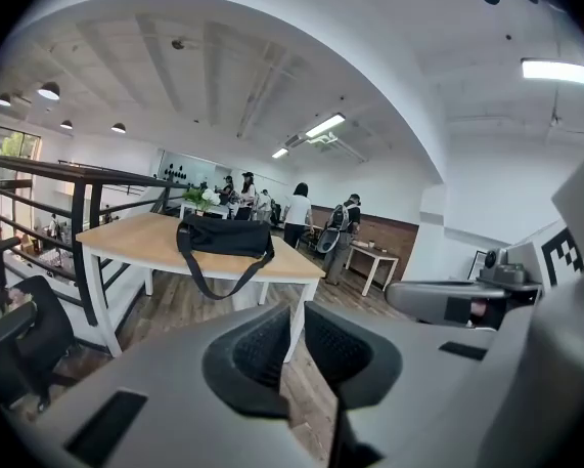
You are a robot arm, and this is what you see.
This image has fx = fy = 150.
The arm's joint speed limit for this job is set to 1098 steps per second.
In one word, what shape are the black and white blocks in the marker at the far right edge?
Square

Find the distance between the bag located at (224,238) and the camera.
In camera coordinates, the bag located at (224,238) has a depth of 2.3 ft.

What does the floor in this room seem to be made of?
The floor seems to be made of wood or wood-look planks.

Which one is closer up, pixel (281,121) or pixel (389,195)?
In this photo, of pixel (281,121) and pixel (389,195), the one closer to the camera is pixel (389,195).

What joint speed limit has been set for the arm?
The arm's joint speed limit is 1098 steps per second.

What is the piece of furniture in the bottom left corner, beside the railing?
It looks like a black office chair.

